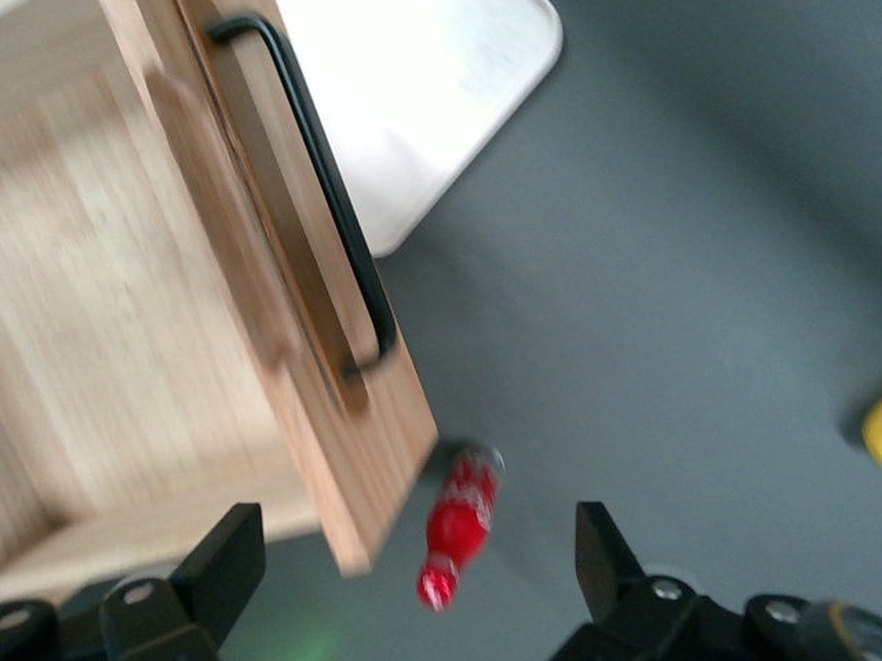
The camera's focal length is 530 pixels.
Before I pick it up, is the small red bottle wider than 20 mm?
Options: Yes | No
Yes

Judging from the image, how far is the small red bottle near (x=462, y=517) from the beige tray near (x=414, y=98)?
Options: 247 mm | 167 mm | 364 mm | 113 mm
364 mm

